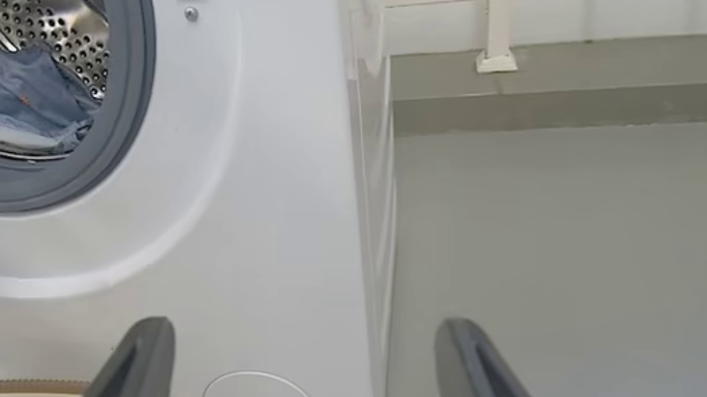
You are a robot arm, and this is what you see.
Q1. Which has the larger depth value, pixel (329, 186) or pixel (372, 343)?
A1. pixel (372, 343)

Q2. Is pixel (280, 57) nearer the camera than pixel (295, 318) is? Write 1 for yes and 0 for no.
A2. 1

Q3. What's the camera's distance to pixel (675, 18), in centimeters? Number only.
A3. 124.1

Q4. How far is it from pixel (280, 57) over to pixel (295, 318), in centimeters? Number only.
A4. 20.6

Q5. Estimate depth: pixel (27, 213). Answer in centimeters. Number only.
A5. 49.8

